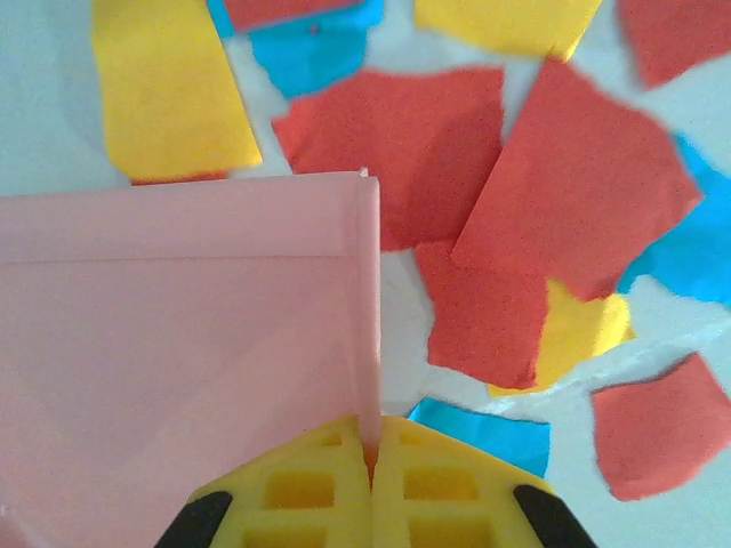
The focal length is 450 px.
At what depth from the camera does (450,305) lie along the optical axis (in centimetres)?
14.2

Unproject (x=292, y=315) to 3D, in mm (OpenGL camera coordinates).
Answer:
(-18, -10, -109)

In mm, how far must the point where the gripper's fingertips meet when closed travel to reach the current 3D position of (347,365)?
23

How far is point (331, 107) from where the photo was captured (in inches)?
5.38

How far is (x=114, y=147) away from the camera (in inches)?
5.99

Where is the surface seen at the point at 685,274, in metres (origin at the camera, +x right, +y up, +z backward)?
(0.092, 0.000, -0.128)

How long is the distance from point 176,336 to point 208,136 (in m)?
0.067

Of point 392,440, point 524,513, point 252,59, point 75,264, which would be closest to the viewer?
point 524,513

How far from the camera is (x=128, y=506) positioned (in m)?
0.144

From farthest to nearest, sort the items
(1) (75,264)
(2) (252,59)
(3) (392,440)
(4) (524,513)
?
(2) (252,59), (1) (75,264), (3) (392,440), (4) (524,513)

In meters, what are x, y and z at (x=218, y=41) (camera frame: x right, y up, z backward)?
(-0.046, 0.072, -0.139)

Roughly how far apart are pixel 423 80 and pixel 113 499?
0.537ft

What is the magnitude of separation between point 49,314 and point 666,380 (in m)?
0.178

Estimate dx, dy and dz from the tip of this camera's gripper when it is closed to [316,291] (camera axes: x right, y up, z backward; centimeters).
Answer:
(-1.3, 3.1, -1.1)

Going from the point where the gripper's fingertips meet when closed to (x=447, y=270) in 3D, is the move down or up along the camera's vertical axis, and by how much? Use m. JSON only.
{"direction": "up", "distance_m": 0.036}

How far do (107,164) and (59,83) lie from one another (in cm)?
3.2

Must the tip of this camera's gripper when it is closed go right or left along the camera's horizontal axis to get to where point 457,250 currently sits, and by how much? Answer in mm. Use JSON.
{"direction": "right", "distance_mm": 26}

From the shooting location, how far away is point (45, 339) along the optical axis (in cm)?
12.3

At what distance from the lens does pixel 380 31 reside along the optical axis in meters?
0.130

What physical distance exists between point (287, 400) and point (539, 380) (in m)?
0.079

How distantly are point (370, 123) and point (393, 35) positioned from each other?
0.026m

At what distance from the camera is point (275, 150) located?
143mm

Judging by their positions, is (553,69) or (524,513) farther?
(553,69)

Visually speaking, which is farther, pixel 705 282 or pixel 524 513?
pixel 705 282

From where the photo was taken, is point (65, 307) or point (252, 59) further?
point (252, 59)

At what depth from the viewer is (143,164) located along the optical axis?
0.495ft

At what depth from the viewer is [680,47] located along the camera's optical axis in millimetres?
118
